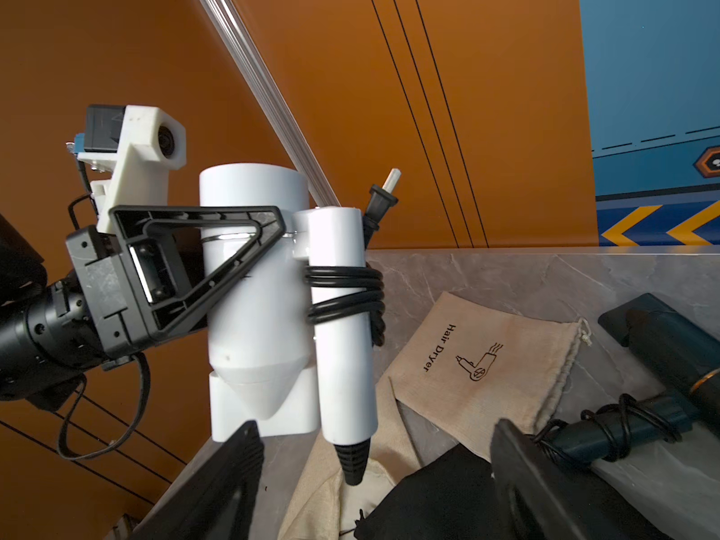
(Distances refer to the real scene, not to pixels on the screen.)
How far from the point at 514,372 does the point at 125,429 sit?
0.676 meters

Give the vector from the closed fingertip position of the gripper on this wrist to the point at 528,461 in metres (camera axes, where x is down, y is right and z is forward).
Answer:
(-0.004, 0.036, -0.022)

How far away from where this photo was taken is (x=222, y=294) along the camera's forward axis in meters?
0.168

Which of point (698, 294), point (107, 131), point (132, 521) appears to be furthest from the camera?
point (132, 521)

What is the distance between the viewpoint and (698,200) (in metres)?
0.406

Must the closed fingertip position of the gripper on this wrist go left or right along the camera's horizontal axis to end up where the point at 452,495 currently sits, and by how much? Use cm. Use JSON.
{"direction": "right", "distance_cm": 9.5}

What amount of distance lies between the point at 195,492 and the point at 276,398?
121mm

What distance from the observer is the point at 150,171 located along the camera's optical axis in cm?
20.7

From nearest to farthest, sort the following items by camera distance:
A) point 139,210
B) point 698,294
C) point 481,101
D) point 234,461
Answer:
point 234,461 < point 139,210 < point 698,294 < point 481,101

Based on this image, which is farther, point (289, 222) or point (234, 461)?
point (289, 222)

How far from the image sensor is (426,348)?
518 millimetres

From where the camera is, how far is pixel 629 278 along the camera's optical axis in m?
0.431

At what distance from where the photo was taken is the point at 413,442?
0.418 metres

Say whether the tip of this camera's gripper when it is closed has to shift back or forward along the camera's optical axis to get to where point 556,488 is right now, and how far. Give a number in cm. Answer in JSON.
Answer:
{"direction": "back", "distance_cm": 3.1}

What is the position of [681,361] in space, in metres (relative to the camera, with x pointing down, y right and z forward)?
(0.083, 0.315, 0.281)

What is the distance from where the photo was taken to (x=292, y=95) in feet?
2.348

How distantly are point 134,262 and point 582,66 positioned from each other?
0.541 metres

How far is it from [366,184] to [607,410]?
0.620 m

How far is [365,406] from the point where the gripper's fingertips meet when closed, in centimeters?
6.9

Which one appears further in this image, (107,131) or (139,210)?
(107,131)

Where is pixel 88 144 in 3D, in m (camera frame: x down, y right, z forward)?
(-0.071, -0.164, 0.191)

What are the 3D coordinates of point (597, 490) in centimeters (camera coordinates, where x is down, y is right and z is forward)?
(19.3, 22.3, 27.6)

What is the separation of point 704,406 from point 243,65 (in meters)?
0.906

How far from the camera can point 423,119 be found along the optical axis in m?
0.567

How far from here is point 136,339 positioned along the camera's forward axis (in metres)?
0.156

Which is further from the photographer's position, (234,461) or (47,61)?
(47,61)

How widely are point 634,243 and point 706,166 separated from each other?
0.138 metres
